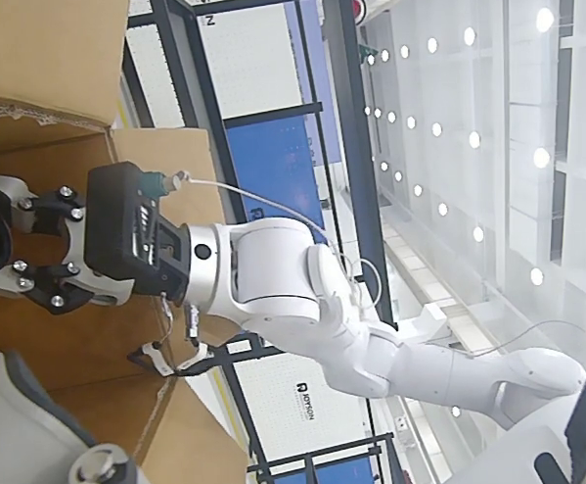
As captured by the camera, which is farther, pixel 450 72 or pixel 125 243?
pixel 450 72

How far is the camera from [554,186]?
6.12m

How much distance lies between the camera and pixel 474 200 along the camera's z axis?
25.105 ft

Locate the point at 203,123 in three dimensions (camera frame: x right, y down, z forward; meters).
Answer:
(-0.200, -0.265, 1.184)

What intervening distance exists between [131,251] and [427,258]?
8.60m

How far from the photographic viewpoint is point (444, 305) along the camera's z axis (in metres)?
7.68

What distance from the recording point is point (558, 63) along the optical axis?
19.190 ft

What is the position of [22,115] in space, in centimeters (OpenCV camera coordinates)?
(-15.0, -6.9, 29.6)

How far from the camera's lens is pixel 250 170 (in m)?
3.07

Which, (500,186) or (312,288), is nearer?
(312,288)

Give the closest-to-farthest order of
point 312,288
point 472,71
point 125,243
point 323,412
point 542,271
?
1. point 125,243
2. point 312,288
3. point 323,412
4. point 542,271
5. point 472,71

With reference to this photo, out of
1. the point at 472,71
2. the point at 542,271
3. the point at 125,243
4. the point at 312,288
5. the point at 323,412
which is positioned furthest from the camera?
the point at 472,71

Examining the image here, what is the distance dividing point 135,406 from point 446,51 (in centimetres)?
845.2

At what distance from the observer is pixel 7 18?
25.4cm

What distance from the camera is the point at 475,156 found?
7.46 meters

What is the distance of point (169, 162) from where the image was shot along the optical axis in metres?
0.51

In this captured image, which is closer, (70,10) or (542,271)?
(70,10)

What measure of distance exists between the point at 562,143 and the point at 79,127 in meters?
6.85

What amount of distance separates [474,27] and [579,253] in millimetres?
3720

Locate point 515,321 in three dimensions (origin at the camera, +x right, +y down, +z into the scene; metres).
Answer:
(3.419, 1.176, 6.775)

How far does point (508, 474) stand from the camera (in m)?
0.45

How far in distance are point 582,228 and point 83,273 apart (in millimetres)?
6554

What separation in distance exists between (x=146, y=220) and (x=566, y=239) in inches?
264.99
